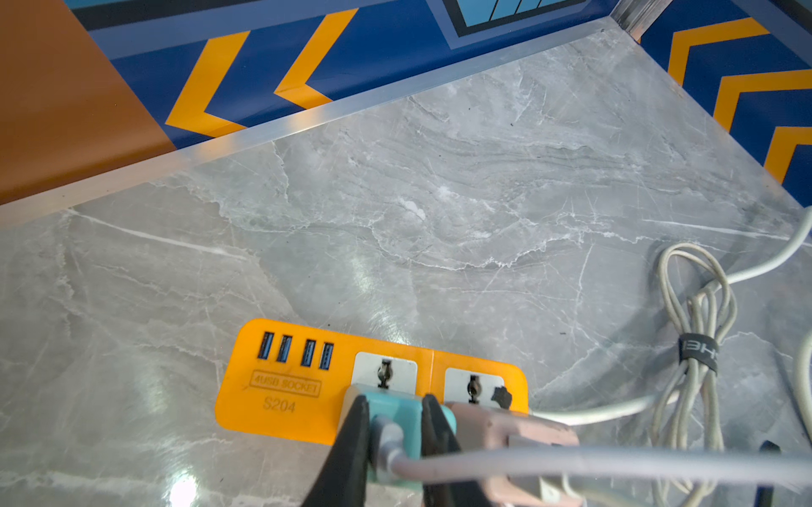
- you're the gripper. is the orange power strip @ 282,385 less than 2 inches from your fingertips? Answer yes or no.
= no
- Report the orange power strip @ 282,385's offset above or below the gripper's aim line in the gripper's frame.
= down by 1.3 inches
